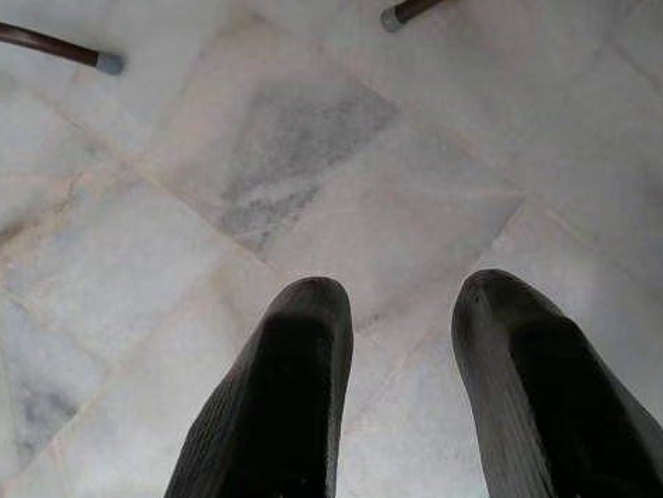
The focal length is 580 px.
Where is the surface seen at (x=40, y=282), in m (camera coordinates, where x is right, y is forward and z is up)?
(-0.394, 0.795, -0.046)

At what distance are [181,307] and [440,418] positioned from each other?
1.145 feet

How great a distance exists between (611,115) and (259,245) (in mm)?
439

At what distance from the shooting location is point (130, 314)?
0.76m

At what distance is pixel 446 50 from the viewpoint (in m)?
0.69

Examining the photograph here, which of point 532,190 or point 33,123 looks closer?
point 532,190

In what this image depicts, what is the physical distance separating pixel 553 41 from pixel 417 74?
16.0 cm

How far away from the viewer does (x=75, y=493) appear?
0.76 metres

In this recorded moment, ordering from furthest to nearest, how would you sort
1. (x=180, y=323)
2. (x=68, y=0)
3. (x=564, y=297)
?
(x=68, y=0) > (x=180, y=323) > (x=564, y=297)

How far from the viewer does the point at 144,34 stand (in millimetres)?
797

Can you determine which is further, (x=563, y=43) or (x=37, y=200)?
(x=37, y=200)

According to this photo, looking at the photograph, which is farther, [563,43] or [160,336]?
[160,336]

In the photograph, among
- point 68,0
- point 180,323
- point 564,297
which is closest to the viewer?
point 564,297

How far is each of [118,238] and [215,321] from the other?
0.580ft

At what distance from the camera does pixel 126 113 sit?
2.582 ft

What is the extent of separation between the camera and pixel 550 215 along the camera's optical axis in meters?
0.64

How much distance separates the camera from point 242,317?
72.1cm

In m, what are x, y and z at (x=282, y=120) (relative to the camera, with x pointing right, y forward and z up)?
(-0.062, 0.728, 0.160)

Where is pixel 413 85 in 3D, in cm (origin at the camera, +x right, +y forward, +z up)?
(9.9, 69.1, 19.6)

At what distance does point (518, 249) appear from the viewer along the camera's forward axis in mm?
647

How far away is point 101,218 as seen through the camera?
0.78m

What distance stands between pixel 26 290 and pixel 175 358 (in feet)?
0.79

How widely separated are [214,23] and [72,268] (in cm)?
37.6
